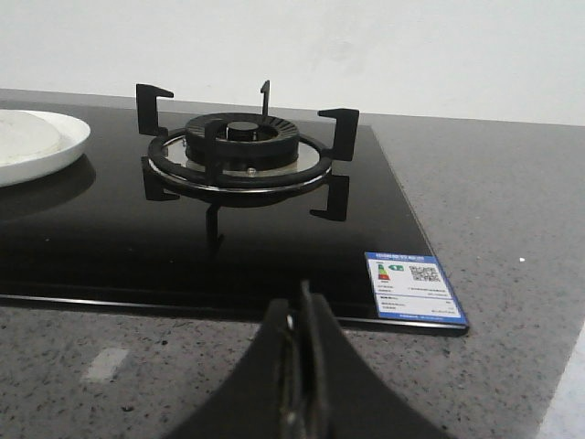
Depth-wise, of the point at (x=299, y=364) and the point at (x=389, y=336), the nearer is the point at (x=299, y=364).
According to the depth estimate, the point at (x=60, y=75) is 68.3 cm from the camera.
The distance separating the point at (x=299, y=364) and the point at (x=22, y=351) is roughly 16.9 cm.
